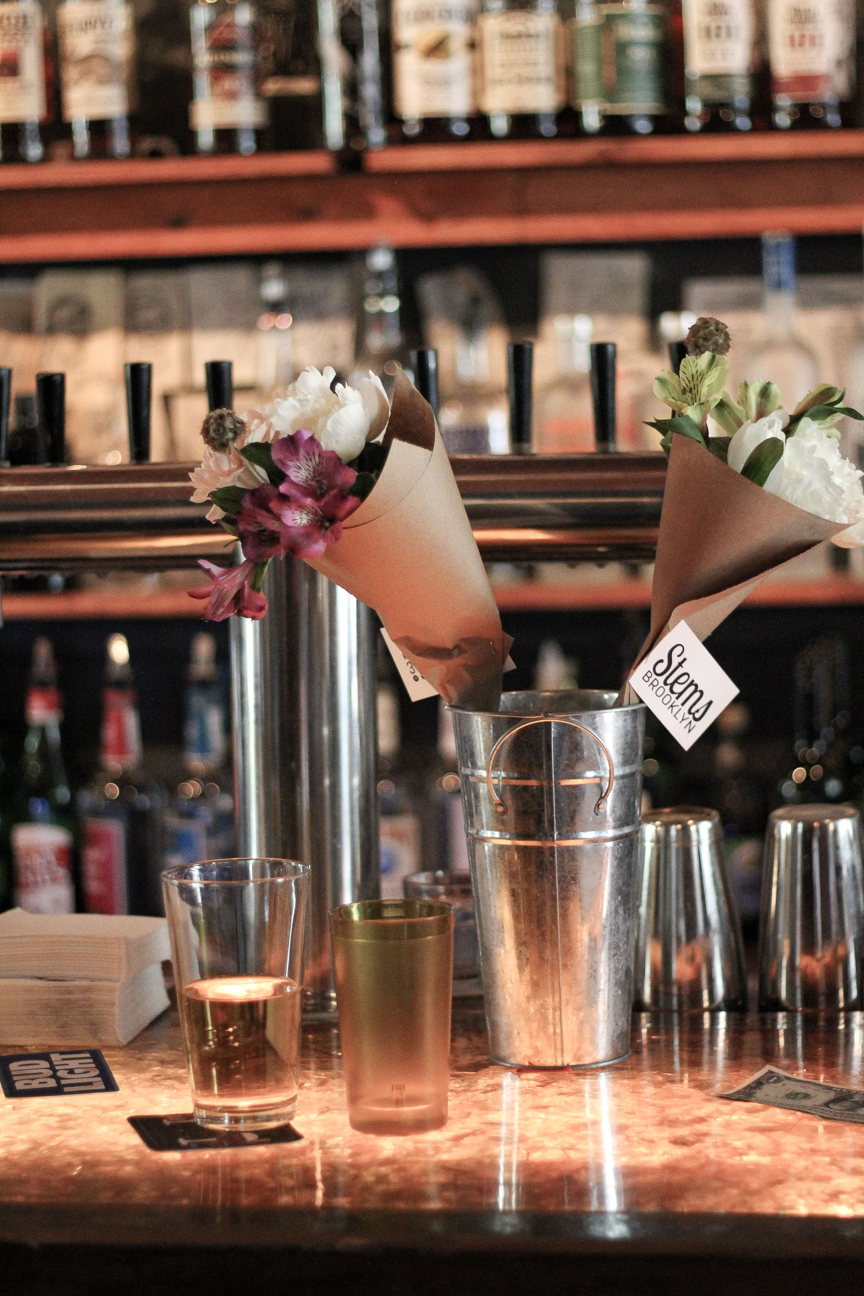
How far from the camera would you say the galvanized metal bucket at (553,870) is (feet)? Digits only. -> 4.6
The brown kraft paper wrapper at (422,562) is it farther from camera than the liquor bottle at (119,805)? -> nope
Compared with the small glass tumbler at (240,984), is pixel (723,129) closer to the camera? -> nope
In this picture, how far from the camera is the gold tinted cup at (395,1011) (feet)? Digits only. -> 4.3
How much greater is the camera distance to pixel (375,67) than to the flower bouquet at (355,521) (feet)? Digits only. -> 3.6
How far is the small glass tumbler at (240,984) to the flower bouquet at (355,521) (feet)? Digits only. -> 0.9
